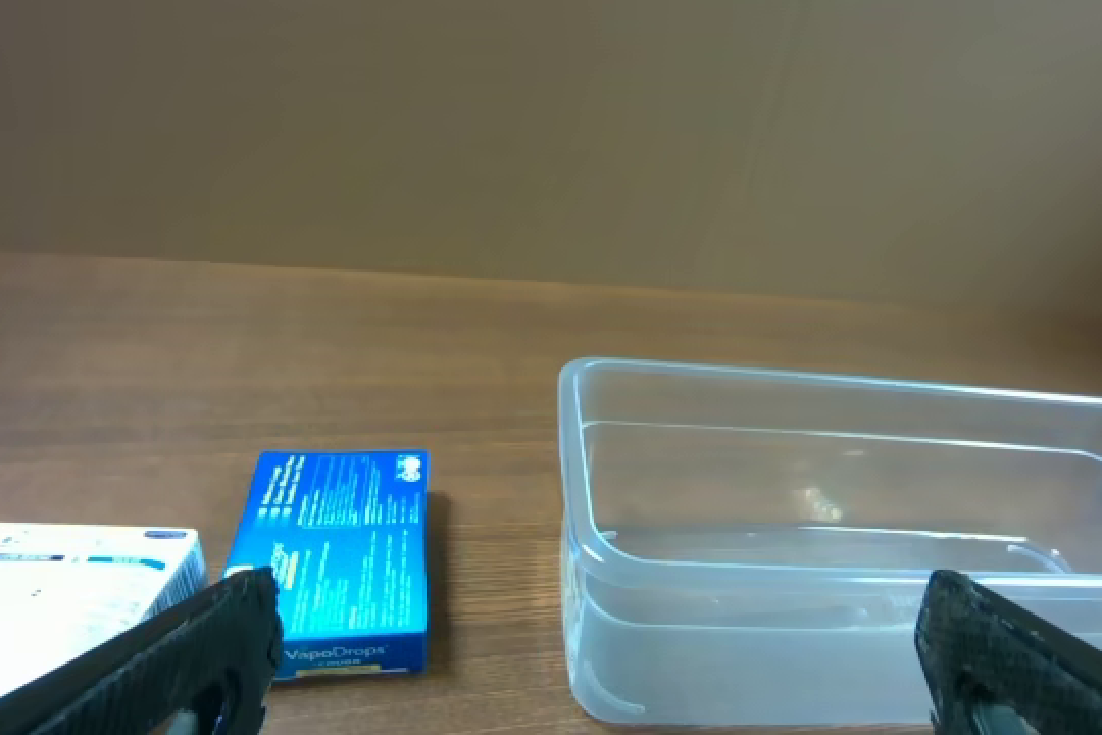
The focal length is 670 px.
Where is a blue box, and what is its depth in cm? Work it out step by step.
Pixel: (341, 560)
Edge pixels: (227, 565), (427, 565)
Size in pixels = 427 − 227 = 200 px
Physical size ≈ 7.7 cm
Depth = focal length × physical size ÷ size in pixels = 670 × 7.7 ÷ 200 = 25.8 cm
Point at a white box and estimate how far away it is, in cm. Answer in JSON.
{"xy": [62, 589], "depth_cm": 23.0}
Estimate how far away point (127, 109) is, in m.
0.48
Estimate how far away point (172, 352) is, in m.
0.43
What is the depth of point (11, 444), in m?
0.34
